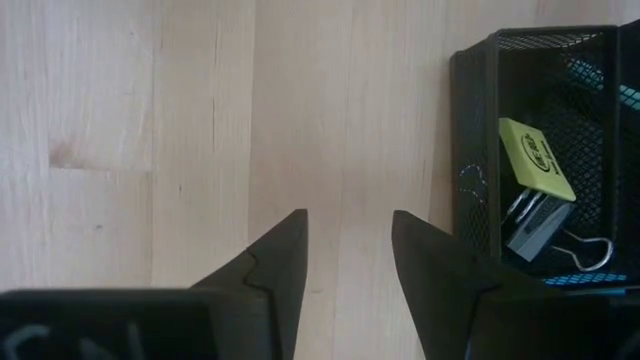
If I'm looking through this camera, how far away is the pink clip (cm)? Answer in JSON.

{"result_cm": null}

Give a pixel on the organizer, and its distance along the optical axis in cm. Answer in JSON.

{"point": [470, 150], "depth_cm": 14.6}

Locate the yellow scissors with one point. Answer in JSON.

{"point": null}

